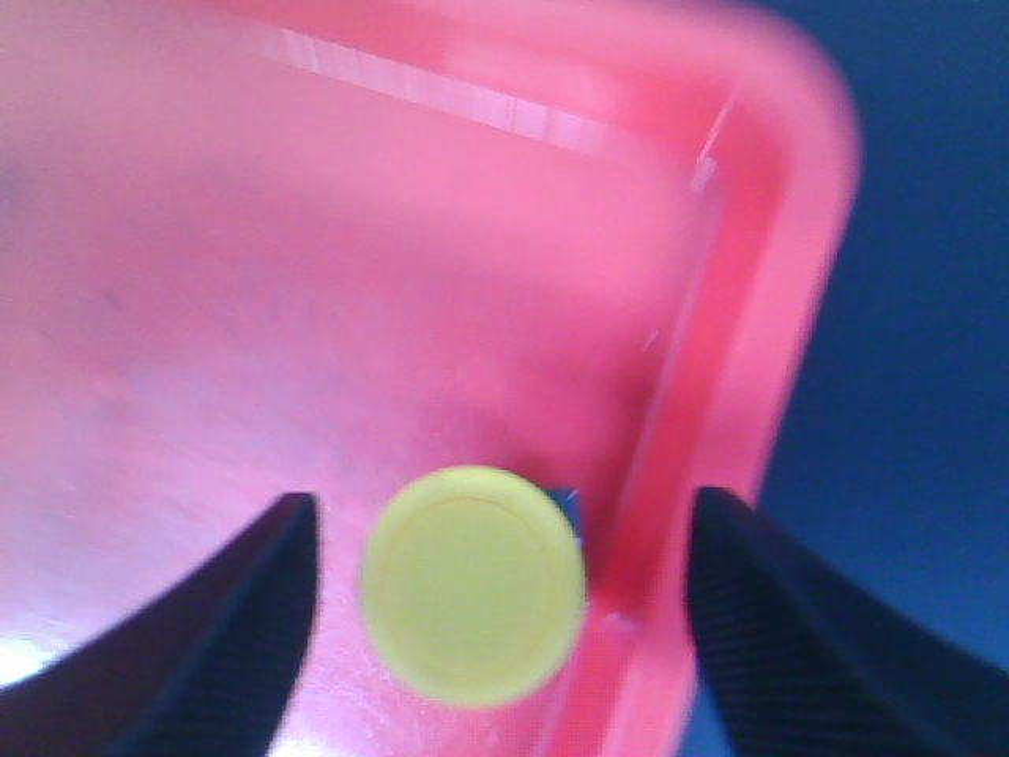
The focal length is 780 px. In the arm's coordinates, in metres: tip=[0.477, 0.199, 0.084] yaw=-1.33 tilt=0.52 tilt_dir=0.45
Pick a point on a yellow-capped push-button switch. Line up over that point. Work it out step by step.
Yellow-capped push-button switch: pixel (475, 571)
Spot straight below the gripper: (512, 536)
Gap right in the image ~ -0.007 m
Gap up in the image ~ -0.007 m
Image right, in the arm's axes = (cos(yaw), sin(yaw)) = (cos(-1.33), sin(-1.33)) = (0.238, -0.971)
Image up, in the arm's axes = (-sin(yaw), cos(yaw)) = (0.971, 0.238)
Move = gap right * image right + gap up * image up = -0.007 * (0.238, -0.971) + (-0.007) * (0.971, 0.238) = (-0.008, 0.005) m
Goal = tip + move = (0.477, 0.199) + (-0.008, 0.005) = (0.469, 0.204) m
Length of the move = sqrt((-0.008)**2 + 0.005**2) = 0.009 m
Already lined up (within 0.02 m)? 0.009 < 0.02, so yes
